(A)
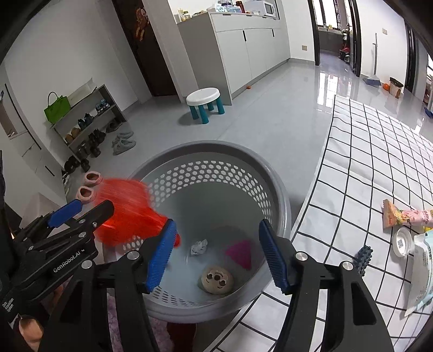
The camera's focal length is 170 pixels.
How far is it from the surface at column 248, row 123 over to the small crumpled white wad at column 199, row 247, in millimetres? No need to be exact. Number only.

948

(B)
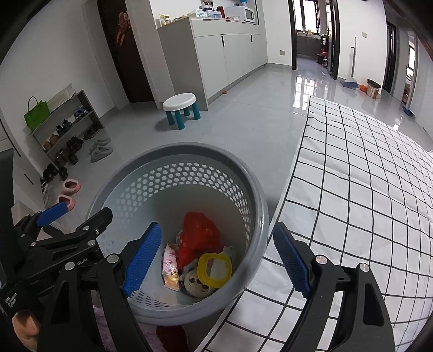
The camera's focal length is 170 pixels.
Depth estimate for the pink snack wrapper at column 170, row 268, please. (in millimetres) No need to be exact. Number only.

344

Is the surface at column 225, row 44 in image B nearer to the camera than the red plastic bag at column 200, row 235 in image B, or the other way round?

red plastic bag at column 200, row 235 in image B

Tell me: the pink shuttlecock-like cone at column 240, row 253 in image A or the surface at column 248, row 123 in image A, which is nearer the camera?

pink shuttlecock-like cone at column 240, row 253 in image A

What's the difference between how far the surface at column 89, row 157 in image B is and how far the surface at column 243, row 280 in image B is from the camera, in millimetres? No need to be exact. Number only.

1106

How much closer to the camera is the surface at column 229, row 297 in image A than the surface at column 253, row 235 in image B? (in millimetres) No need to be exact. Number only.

30

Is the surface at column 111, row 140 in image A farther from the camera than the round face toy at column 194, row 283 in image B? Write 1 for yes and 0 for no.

1

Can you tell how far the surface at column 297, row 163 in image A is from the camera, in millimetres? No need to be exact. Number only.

798

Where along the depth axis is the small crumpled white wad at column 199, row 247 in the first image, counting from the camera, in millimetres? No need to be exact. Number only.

406

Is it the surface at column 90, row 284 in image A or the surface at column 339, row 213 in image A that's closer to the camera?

surface at column 90, row 284 in image A

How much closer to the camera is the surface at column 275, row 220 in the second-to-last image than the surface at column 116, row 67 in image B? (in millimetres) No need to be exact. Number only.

1370

